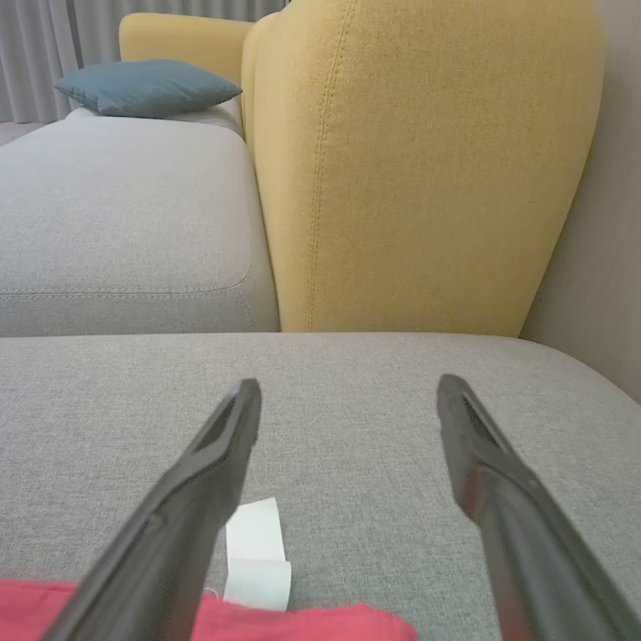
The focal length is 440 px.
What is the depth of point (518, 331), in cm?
56.0
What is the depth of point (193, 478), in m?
0.078
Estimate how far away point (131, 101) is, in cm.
129.7
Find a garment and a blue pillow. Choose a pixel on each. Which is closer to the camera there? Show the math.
Garment: at (11, 606), depth: about 15.5 cm
Blue pillow: at (141, 87), depth: about 132.9 cm
Comparison: 15.5 < 132.9
Answer: garment
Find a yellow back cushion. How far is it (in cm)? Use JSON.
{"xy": [423, 112], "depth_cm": 38.0}
